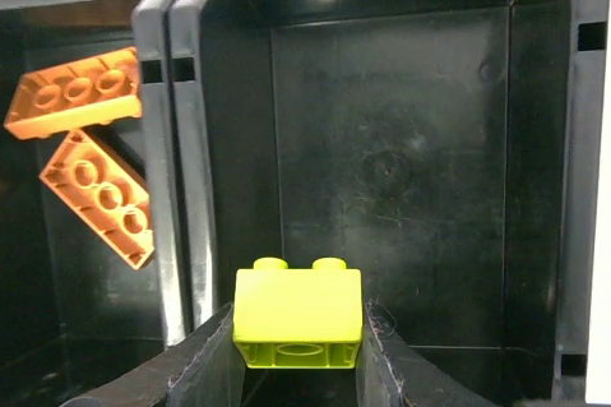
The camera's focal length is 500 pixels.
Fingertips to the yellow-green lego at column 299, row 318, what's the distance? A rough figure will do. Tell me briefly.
My estimate: 18 millimetres.

